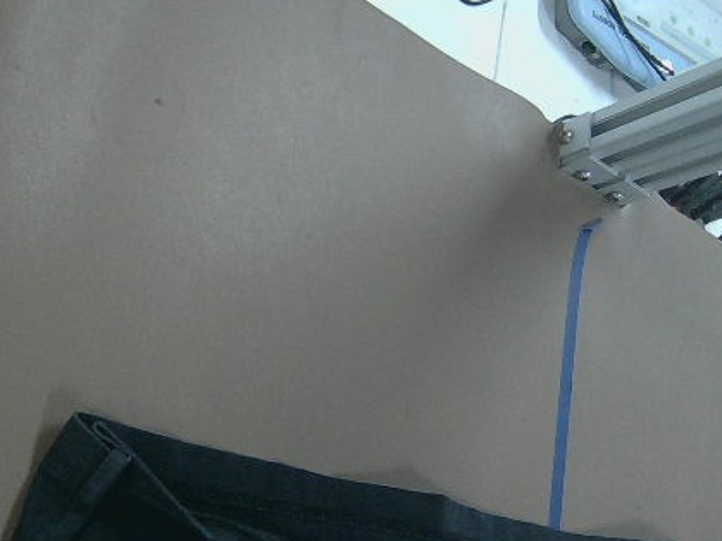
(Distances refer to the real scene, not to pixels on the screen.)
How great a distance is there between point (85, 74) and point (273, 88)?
9.4cm

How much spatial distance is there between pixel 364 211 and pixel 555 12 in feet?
1.36

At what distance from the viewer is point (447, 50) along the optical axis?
2.089 feet

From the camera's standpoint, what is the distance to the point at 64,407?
0.30 metres

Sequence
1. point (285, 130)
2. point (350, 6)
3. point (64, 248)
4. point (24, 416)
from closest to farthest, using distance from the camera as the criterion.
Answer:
point (24, 416) → point (64, 248) → point (285, 130) → point (350, 6)

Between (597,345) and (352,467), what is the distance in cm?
20.1

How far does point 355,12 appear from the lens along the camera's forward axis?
0.43 metres

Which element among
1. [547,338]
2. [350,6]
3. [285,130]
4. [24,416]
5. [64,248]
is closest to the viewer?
[24,416]

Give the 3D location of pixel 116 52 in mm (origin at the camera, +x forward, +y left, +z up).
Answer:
(340, 105, 94)

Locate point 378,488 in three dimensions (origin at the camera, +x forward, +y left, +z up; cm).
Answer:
(36.8, -0.8, -10.0)

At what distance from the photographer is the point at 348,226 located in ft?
1.31

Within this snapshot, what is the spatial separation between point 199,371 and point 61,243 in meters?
0.08

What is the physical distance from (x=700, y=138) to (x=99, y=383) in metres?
0.34

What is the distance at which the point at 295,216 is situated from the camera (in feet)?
1.25

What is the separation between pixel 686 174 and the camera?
0.49m

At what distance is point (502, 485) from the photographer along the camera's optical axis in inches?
16.65

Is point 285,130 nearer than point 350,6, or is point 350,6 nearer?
point 285,130

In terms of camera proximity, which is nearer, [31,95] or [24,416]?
[24,416]

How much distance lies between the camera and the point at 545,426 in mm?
453

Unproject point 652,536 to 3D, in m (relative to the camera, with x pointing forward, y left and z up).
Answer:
(0.491, -0.174, -0.159)

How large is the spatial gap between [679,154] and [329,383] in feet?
0.82

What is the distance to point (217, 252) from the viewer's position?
1.149 feet

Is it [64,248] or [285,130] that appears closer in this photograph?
[64,248]
